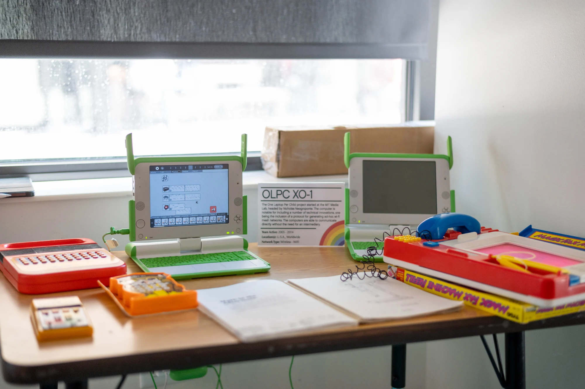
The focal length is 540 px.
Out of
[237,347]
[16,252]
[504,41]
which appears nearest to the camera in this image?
[237,347]

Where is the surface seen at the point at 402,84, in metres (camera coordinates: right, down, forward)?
(0.46, -0.46, 2.27)

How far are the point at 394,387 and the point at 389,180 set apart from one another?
606 millimetres

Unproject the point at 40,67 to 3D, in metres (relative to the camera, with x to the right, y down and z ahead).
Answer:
(-0.81, -0.41, 1.76)

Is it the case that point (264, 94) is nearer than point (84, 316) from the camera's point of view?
No

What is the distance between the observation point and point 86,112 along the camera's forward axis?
1.85 meters

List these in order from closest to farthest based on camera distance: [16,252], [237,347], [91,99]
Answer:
1. [237,347]
2. [16,252]
3. [91,99]

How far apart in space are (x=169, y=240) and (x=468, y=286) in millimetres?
787

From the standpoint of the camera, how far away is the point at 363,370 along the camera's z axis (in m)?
2.01

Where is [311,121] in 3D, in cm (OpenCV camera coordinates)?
(7, -29, 214)

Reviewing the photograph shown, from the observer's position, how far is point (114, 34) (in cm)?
170

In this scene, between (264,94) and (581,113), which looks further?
(264,94)

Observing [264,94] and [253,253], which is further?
[264,94]

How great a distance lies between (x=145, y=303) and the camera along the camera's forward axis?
3.22 ft

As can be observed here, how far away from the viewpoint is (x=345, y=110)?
2.18 m

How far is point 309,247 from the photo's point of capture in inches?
60.3

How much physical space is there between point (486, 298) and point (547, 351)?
2.02 ft

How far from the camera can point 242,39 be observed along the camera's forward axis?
1855mm

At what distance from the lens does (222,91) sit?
2.00 metres

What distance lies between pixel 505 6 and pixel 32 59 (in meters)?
1.46

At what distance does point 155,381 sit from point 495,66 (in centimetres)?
141

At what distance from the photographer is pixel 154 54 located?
5.81ft

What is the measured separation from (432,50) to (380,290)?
1.38 metres
